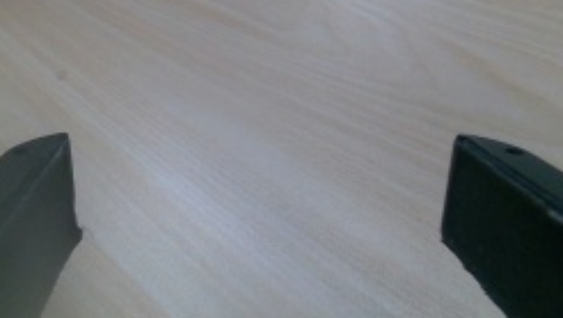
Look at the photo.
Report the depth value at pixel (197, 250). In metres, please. 0.172 m
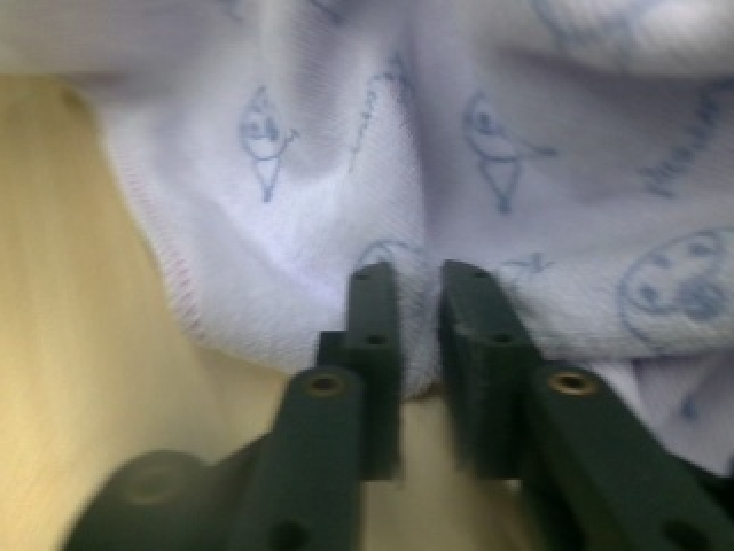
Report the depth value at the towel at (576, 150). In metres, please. 0.098 m
